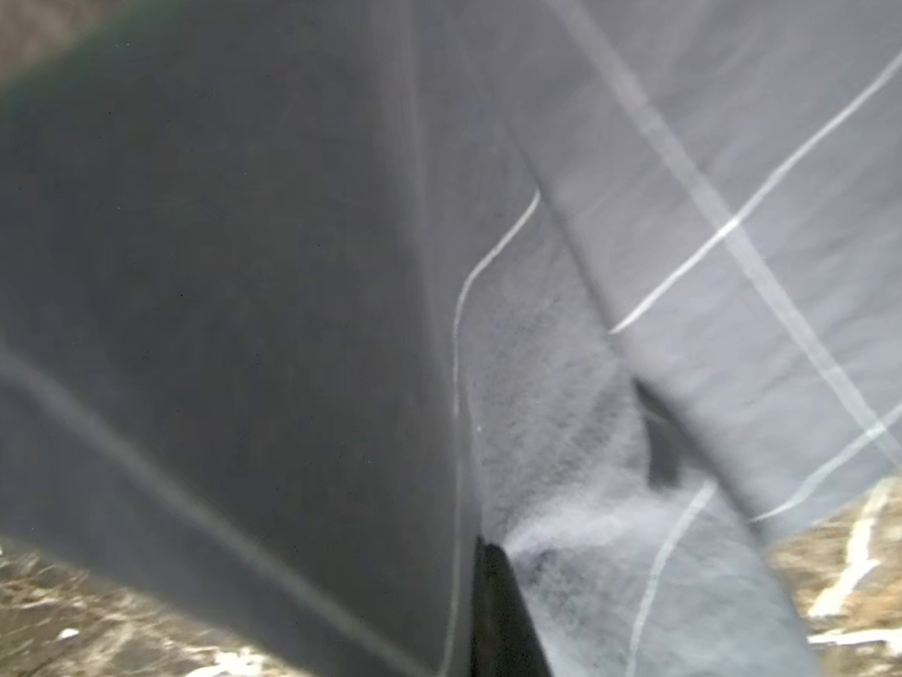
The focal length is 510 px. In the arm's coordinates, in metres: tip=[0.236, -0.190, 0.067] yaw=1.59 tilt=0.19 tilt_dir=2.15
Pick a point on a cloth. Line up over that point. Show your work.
Cloth: pixel (599, 172)
Spot straight below the gripper: (429, 395)
Gap right in the image ≈ 0.043 m
Gap up in the image ≈ 0.059 m
Image right, in the arm's axes = (cos(yaw), sin(yaw)) = (cos(1.59), sin(1.59)) = (-0.019, 1.000)
Image up, in the arm's axes = (-sin(yaw), cos(yaw)) = (-1.000, -0.019)
Move = gap right × image right + gap up × image up = 0.043 × (-0.019, 1.000) + 0.059 × (-1.000, -0.019) = (-0.060, 0.042) m
New position = tip + move = (0.236, -0.190) + (-0.060, 0.042) = (0.176, -0.148) m
Distance to move = √((-0.060)² + 0.042²) = 0.073 m
Already lined up (within 0.02 m)? 0.073 ≥ 0.02, so no
